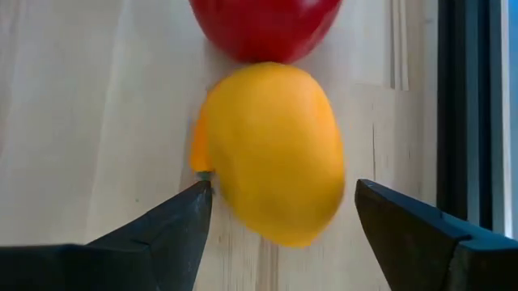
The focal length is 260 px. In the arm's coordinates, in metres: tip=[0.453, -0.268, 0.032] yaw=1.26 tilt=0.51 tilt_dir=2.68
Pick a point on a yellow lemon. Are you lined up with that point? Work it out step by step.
Yellow lemon: pixel (273, 153)
Going straight down, the gripper lands at: (289, 191)
Offset right in the image ~ -0.008 m
Offset up in the image ~ 0.014 m
Image right, in the arm's axes = (cos(yaw), sin(yaw)) = (cos(1.26), sin(1.26)) = (0.306, 0.952)
Image up, in the arm's axes = (-sin(yaw), cos(yaw)) = (-0.952, 0.306)
Move = offset right * image right + offset up * image up = -0.008 * (0.306, 0.952) + 0.014 * (-0.952, 0.306) = (-0.016, -0.003) m
New position = tip + move = (0.453, -0.268) + (-0.016, -0.003) = (0.437, -0.271) m
Distance to move = sqrt((-0.016)**2 + (-0.003)**2) = 0.016 m
Lined up (within 0.02 m)? 0.016 < 0.02, so yes
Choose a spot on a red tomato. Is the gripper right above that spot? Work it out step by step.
Red tomato: pixel (265, 23)
Going straight down, the gripper lands at: (289, 191)
Offset right in the image ~ -0.012 m
Offset up in the image ~ 0.064 m
Image right, in the arm's axes = (cos(yaw), sin(yaw)) = (cos(1.26), sin(1.26)) = (0.306, 0.952)
Image up, in the arm's axes = (-sin(yaw), cos(yaw)) = (-0.952, 0.306)
Move = offset right * image right + offset up * image up = -0.012 * (0.306, 0.952) + 0.064 * (-0.952, 0.306) = (-0.065, 0.008) m
New position = tip + move = (0.453, -0.268) + (-0.065, 0.008) = (0.388, -0.260) m
Distance to move = sqrt((-0.065)**2 + 0.008**2) = 0.065 m
Lined up (within 0.02 m)? 0.065 >= 0.02, so no
